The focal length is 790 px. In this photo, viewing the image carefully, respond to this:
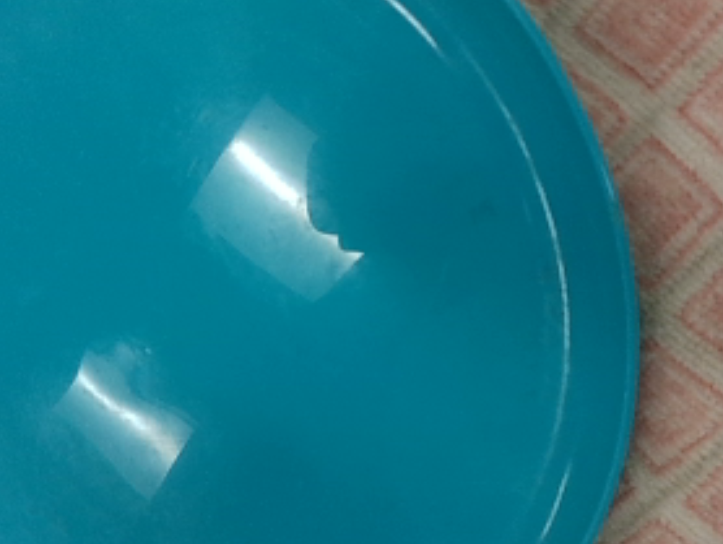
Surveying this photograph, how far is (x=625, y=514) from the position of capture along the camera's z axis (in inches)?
5.35

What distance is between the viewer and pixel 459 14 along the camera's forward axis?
0.121 m

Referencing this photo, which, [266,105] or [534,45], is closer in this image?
[534,45]

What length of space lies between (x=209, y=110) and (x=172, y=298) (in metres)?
0.035

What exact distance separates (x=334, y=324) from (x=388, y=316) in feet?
0.034

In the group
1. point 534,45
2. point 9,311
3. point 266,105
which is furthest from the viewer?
point 9,311

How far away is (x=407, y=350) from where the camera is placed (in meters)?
0.137

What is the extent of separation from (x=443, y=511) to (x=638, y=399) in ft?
0.126

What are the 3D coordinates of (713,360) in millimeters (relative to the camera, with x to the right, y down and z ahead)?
(56, 14, 127)

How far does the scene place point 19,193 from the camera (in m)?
0.154

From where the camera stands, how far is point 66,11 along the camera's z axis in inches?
5.65

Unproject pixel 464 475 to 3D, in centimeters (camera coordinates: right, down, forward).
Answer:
(1.8, 3.5, 13.7)

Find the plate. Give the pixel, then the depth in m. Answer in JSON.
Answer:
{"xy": [240, 282], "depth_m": 0.144}

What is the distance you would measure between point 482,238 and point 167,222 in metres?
0.058

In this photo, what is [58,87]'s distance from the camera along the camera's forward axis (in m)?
0.147

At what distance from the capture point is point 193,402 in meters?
0.152

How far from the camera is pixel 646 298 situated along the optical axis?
0.127m

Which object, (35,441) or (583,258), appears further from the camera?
(35,441)
